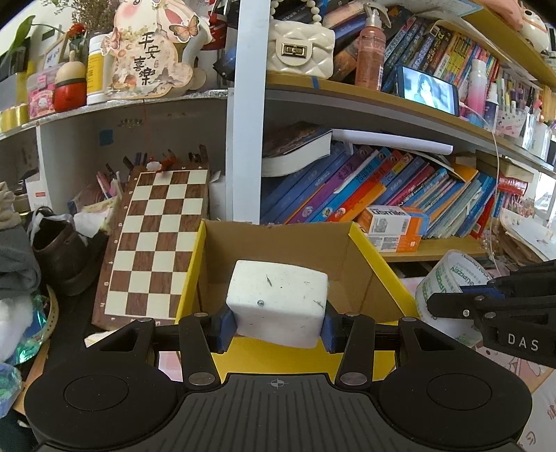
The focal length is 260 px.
Between the chessboard and the white block near <277, 303>, the object deeper in the scene is the chessboard.
From the image, the width of the white block near <277, 303> is estimated at 0.05 m.
From the lens, the cardboard box near <364, 284> is about 0.36 m away.
